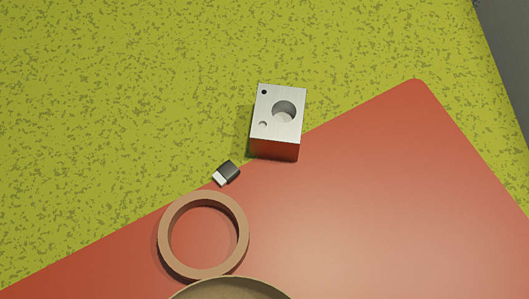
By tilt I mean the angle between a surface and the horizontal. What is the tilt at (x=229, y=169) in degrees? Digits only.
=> 1
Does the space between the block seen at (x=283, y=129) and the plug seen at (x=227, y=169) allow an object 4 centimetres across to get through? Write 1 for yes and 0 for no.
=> 0
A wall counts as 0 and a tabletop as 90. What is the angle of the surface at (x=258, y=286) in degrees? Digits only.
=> 16
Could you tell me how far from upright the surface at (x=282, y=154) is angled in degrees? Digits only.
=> 0
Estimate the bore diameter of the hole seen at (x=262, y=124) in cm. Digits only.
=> 1
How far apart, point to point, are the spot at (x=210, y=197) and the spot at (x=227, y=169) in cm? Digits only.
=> 4
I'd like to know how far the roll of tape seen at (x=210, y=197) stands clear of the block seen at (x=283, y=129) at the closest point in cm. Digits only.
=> 6
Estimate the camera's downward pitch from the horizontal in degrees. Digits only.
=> 68
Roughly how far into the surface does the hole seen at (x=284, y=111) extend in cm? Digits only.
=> 3
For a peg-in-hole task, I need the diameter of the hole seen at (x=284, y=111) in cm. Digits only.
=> 3
